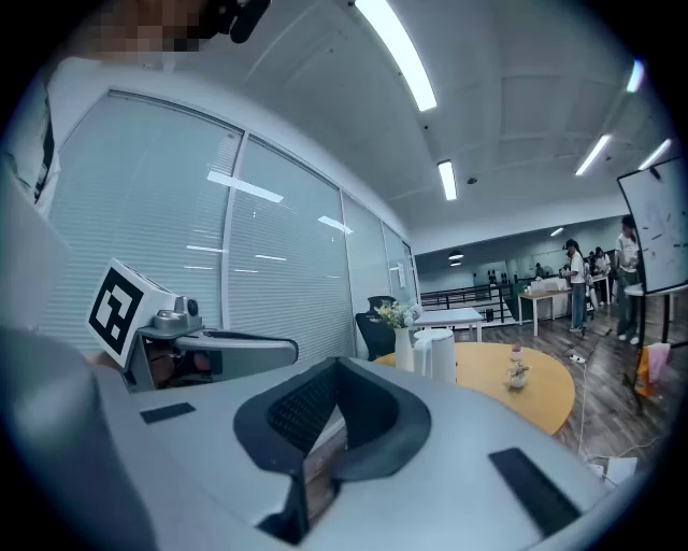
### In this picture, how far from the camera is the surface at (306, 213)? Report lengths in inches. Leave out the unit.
47.5

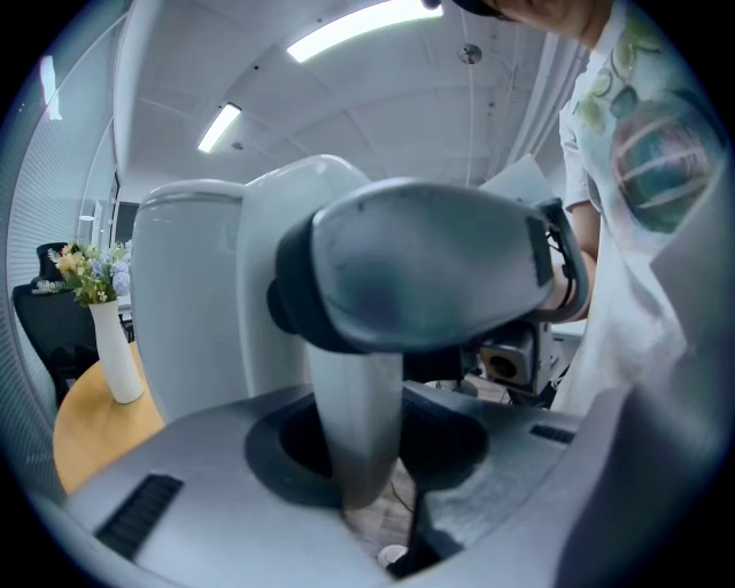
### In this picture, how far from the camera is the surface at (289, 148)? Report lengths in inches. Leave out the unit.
105.1

